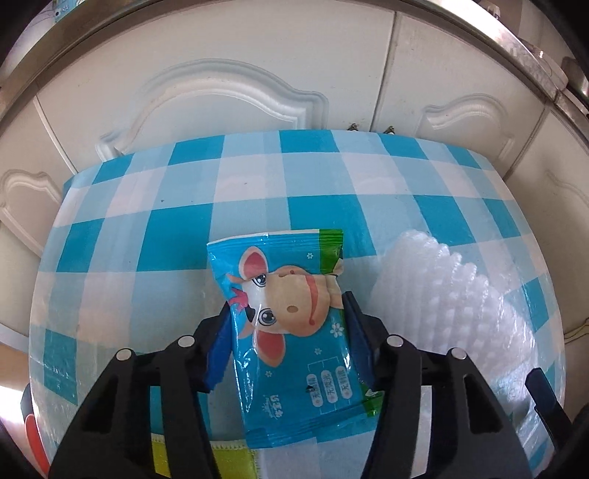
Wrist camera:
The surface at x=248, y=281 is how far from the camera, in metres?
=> 0.11 metres.
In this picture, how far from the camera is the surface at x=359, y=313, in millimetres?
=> 95 millimetres.
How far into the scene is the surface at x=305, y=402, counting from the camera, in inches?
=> 3 inches.
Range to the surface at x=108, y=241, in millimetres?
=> 145 millimetres.
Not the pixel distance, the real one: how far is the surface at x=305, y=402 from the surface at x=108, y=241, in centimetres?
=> 19 centimetres.
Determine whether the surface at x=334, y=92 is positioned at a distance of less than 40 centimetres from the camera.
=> Yes.
